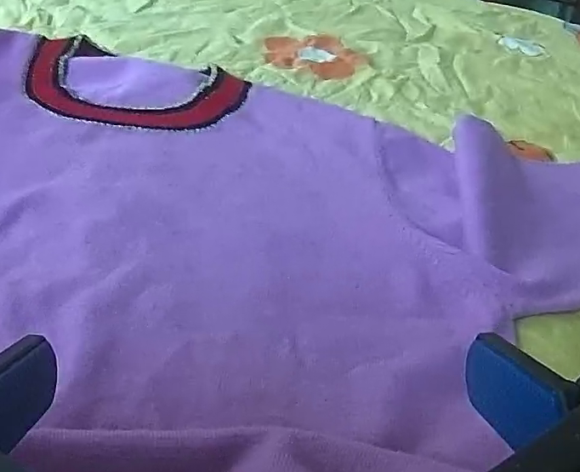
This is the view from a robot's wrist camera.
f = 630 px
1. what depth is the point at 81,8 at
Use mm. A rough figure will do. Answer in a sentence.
Its depth is about 563 millimeters.
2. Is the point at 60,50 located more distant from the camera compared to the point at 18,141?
yes
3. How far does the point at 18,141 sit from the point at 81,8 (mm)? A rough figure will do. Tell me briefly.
Around 254 millimeters.
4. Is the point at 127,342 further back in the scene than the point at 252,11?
no
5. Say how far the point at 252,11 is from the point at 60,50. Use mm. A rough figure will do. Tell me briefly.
Best guess: 243 millimeters.
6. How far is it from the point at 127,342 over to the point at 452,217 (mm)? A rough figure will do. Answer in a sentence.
That's roughly 191 millimeters.
